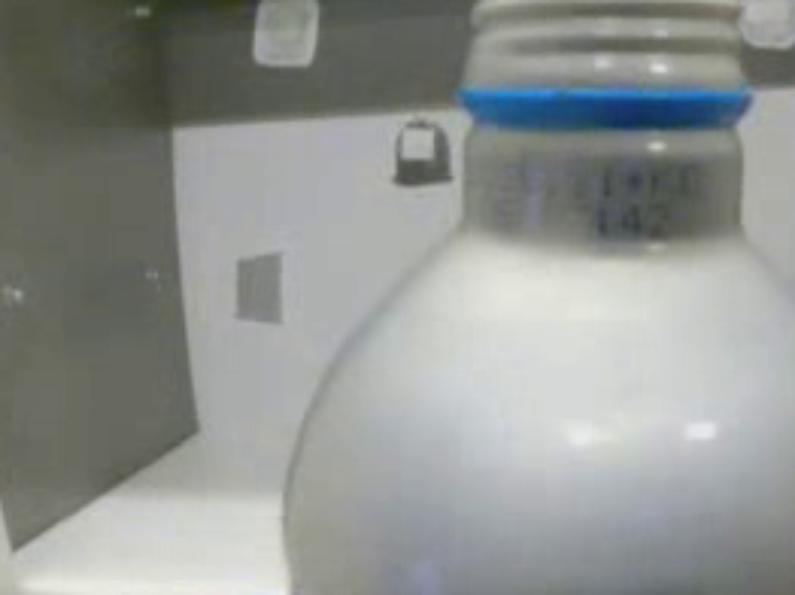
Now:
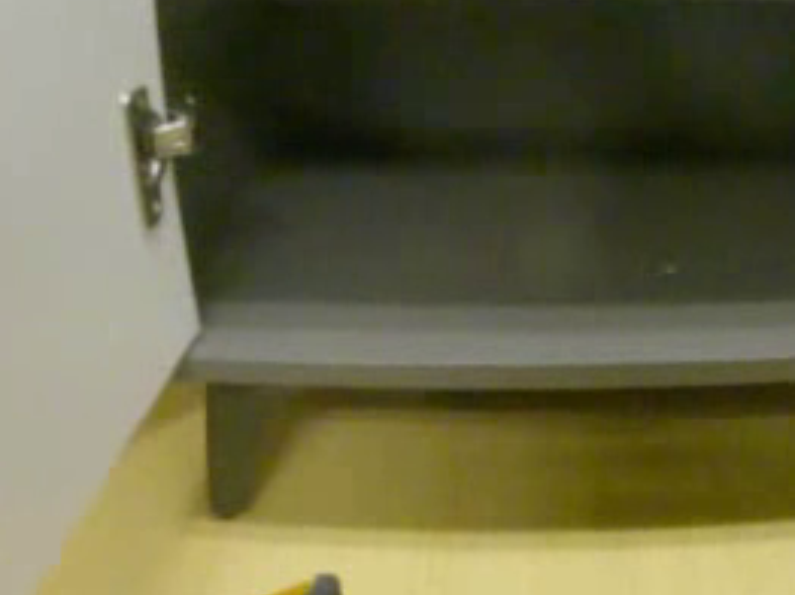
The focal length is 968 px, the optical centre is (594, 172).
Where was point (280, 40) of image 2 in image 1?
hidden
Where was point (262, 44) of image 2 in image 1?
out of view
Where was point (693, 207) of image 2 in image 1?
out of view
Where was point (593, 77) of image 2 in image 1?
out of view
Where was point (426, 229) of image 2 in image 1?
out of view
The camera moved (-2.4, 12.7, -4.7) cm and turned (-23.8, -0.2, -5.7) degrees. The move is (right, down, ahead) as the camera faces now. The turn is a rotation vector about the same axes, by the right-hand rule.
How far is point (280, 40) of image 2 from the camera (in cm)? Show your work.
Same point in image 1: hidden, so can't triangulate
Depth ≈ 57.9 cm
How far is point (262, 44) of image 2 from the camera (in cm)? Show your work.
Same point in image 1: out of view, so can't triangulate
Depth ≈ 54.5 cm
